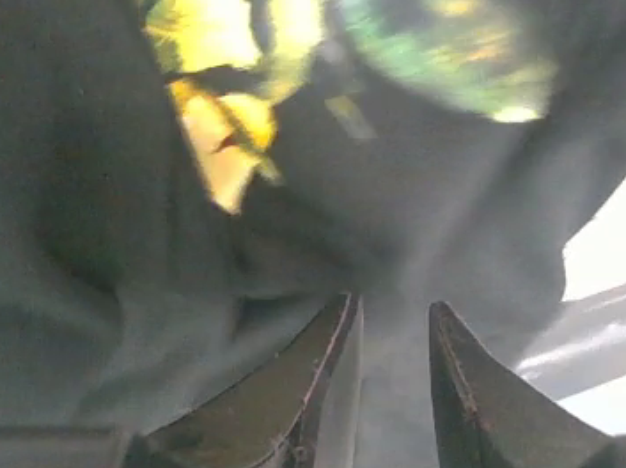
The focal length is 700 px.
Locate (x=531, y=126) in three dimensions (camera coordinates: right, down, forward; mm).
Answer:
(51, -25, 158)

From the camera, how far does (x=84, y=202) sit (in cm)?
12.9

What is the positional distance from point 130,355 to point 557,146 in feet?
0.36

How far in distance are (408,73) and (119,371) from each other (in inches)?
3.44

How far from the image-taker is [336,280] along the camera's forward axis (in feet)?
0.58

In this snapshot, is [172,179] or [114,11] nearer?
[114,11]

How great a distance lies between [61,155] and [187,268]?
40mm

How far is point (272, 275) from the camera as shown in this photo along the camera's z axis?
0.17 m

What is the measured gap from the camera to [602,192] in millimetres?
193

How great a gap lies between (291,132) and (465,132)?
0.04 m

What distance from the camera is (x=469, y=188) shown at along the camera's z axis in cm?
16.6

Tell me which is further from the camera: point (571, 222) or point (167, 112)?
point (571, 222)

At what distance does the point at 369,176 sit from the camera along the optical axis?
0.502 feet

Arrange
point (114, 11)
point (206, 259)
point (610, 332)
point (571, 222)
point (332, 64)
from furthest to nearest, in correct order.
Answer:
point (610, 332)
point (571, 222)
point (206, 259)
point (332, 64)
point (114, 11)

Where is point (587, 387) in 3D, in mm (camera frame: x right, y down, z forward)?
(152, 85, 369)

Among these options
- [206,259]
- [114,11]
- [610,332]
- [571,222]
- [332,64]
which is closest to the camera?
[114,11]

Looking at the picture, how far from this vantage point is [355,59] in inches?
5.12

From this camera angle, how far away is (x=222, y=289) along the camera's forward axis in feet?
0.54

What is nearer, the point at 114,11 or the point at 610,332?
the point at 114,11

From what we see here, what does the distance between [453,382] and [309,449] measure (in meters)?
0.03

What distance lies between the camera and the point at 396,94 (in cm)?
13.9

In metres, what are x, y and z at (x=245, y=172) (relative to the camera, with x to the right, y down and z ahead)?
(-0.014, -0.013, 0.147)

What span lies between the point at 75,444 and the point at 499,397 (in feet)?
0.21
